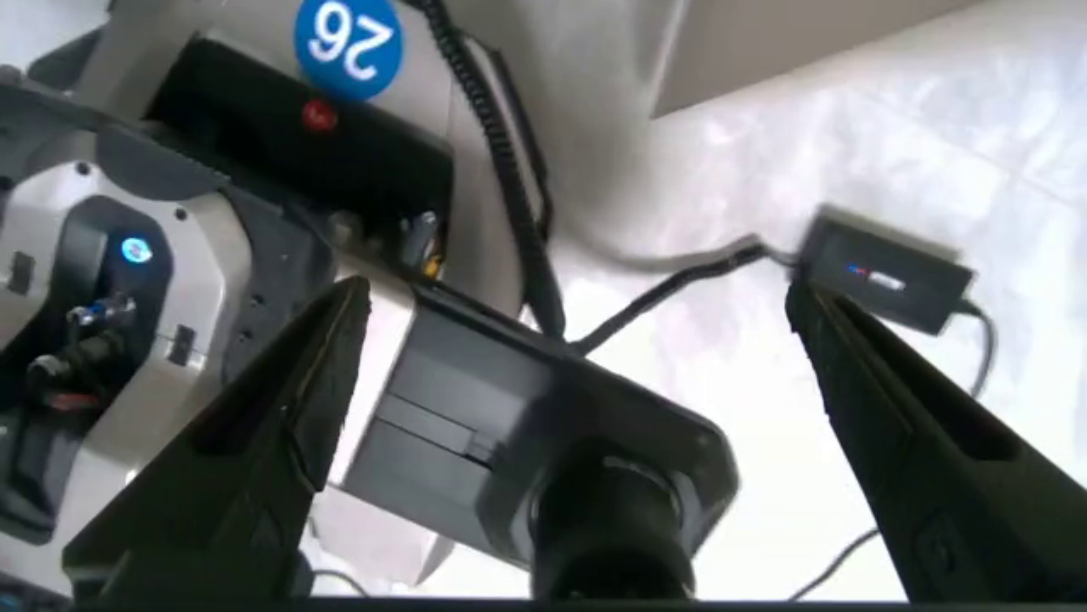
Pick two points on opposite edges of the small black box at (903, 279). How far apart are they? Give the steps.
True span: about 22.0 cm
Endpoints: (802, 241), (967, 303)
Apparent span = sqrt((967 - 802)^2 + (303 - 241)^2) = 176 px
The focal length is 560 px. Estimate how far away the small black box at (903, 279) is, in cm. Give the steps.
Depth = focal length * true span / apparent span = 560 * 22.0 / 176 = 70.0 cm
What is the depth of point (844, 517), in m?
0.852
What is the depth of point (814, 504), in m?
0.851
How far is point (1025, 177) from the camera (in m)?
0.707
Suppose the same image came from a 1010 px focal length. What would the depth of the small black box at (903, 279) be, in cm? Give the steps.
Depth = focal length * true span / apparent span = 1010 * 22.0 / 176 = 126.2 cm
